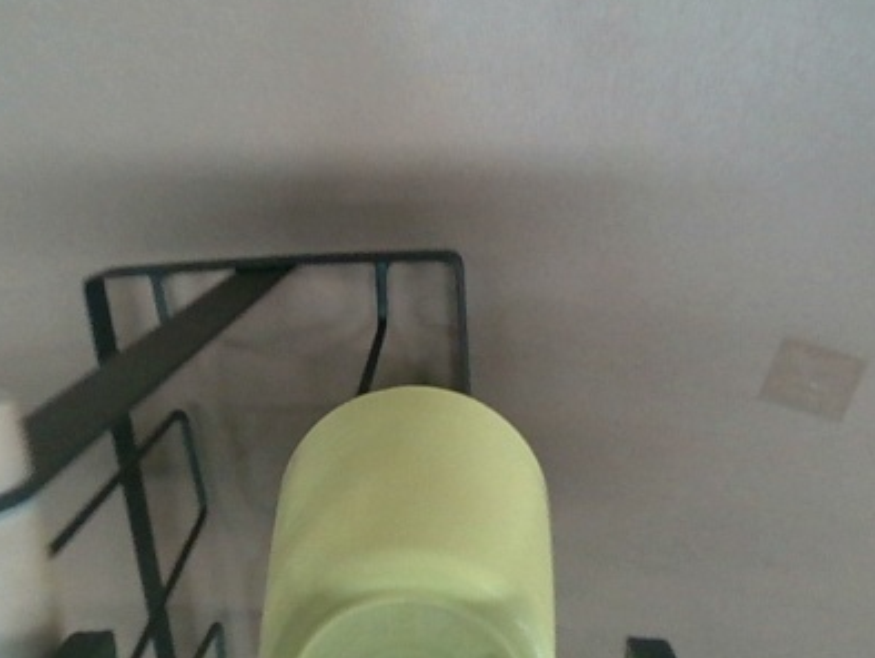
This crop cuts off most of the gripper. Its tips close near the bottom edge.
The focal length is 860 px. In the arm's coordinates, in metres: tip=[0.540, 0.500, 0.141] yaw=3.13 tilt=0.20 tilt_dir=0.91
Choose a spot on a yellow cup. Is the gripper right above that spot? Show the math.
Yellow cup: at (411, 585)
Spot straight below the gripper: (379, 656)
Gap right in the picture ≈ 0.007 m
Gap up in the picture ≈ 0.020 m
Picture right, in the arm's axes = (cos(yaw), sin(yaw)) = (cos(3.13), sin(3.13)) = (-1.000, 0.012)
Picture up, in the arm's axes = (-sin(yaw), cos(yaw)) = (-0.012, -1.000)
Move = gap right · picture right + gap up · picture up = 0.007 · (-1.000, 0.012) + 0.020 · (-0.012, -1.000) = (-0.007, -0.020) m
Target = tip + move = (0.540, 0.500) + (-0.007, -0.020) = (0.533, 0.480) m
Length of the move = √((-0.007)² + (-0.020)²) = 0.021 m
Lined up (within 0.02 m)? 0.021 ≥ 0.02, so no
